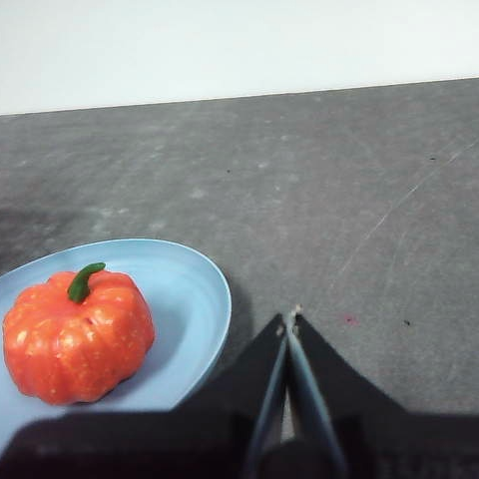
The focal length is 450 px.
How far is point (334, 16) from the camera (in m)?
0.674
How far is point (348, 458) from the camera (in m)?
0.065
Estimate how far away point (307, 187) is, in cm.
46.1
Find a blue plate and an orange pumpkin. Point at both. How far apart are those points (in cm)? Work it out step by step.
Blue plate: pixel (196, 289), depth ≈ 32.8 cm
Orange pumpkin: pixel (77, 334), depth ≈ 23.4 cm
Difference in the image plane ≈ 4.4 cm
Depth difference = 32.8 - 23.4 = 9.4 cm
Total distance = sqrt(difference in the image plane^2 + depth difference^2) = sqrt(4.4^2 + 9.4^2) = 10.4 cm
